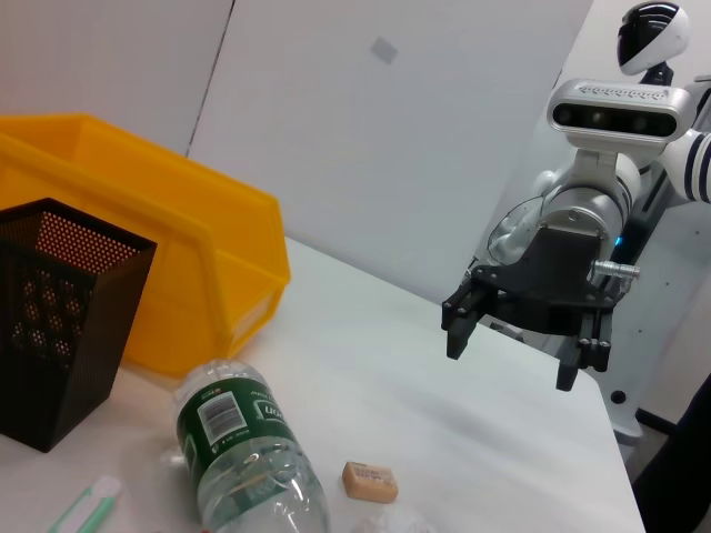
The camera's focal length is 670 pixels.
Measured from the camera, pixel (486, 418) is 61.6 centimetres away.
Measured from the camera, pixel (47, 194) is 44.9 centimetres away.
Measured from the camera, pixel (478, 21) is 80.1 centimetres away.
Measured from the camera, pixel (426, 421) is 56.7 centimetres away.
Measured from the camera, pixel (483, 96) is 82.1 centimetres away.
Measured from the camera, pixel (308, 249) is 87.7 centimetres away.
